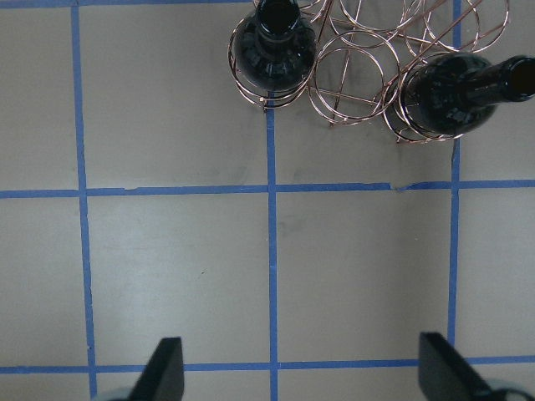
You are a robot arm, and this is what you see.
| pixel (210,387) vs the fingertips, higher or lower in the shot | Lower |
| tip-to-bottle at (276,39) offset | Left by 0.8 cm, then up by 15.2 cm, then forward by 9.7 cm |
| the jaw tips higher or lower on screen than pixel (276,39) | Lower |
